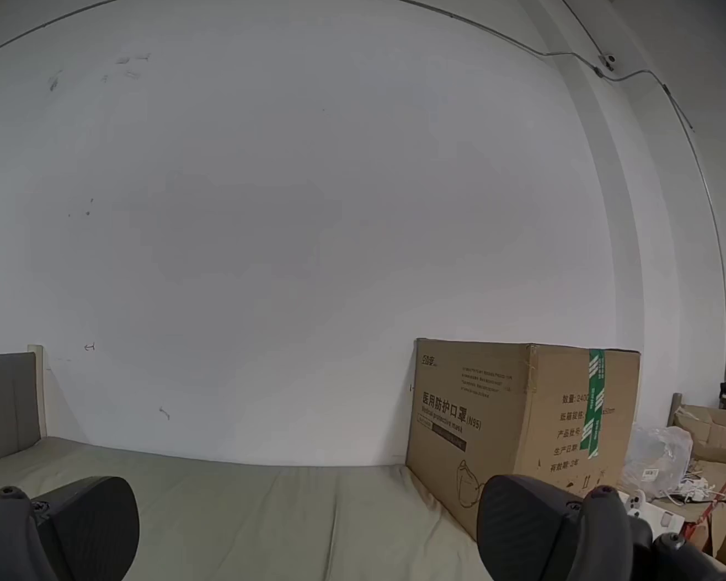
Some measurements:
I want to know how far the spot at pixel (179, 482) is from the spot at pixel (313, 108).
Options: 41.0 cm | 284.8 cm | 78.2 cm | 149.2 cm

149.2 cm

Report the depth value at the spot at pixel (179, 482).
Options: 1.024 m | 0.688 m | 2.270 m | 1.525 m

0.688 m

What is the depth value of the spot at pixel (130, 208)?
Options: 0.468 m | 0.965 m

0.965 m

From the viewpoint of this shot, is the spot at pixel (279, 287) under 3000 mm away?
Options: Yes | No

Yes

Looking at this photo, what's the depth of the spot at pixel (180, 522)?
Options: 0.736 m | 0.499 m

0.499 m

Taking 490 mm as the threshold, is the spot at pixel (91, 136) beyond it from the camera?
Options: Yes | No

Yes

